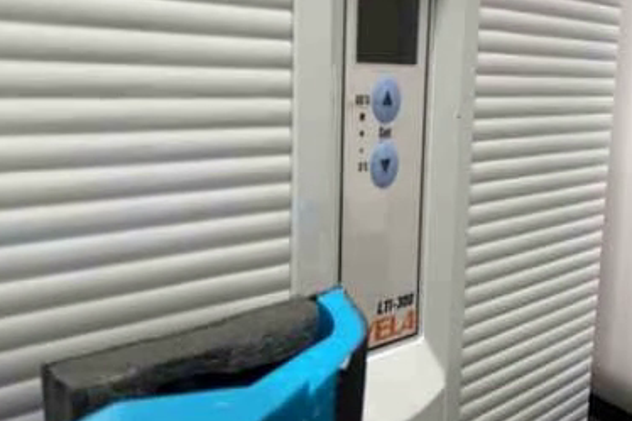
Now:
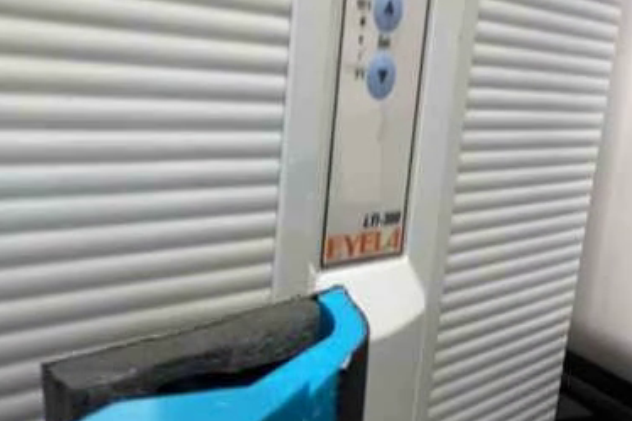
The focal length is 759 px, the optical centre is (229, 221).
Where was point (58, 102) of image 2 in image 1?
[70, 243]
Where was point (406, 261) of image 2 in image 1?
[422, 340]
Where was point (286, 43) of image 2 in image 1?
[289, 150]
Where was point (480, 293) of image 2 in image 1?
[499, 360]
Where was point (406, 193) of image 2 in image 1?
[417, 274]
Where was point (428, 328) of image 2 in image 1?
[449, 404]
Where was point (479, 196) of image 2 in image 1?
[490, 266]
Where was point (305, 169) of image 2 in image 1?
[315, 268]
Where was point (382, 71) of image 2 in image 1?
[385, 160]
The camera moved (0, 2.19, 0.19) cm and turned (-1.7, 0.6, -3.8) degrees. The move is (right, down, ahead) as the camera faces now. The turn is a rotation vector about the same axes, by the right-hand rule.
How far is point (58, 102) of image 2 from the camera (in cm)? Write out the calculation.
Match in image 1: (70, 243)
Lens distortion: small
Corrected for the turn = (70, 243) rotated by (1.7, -0.6, 3.8) degrees = (61, 210)
Shift in y = 210 - 102 = 108 px
Pixels from centre = 210 - 221 = -11 px
Depth = (focal length × move down - pixels from centre × move ahead) / shift = (759 × 2.19 - (-11) × 0.19) / 108 = (1662.21 - (-2.09)) / 108 = 1664.3 / 108 = 15.4 cm
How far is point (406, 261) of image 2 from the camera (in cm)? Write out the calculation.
Match in image 1: (422, 340)
Lens distortion: small
Corrected for the turn = (422, 340) rotated by (1.7, -0.6, 3.8) degrees = (405, 329)
Shift in y = 329 - 261 = 68 px
Pixels from centre = 329 - 221 = 108 px
Depth = (focal length × move down - pixels from centre × move ahead) / shift = (759 × 2.19 - 108 × 0.19) / 68 = (1662.21 - 20.52) / 68 = 1641.69 / 68 = 24.1 cm
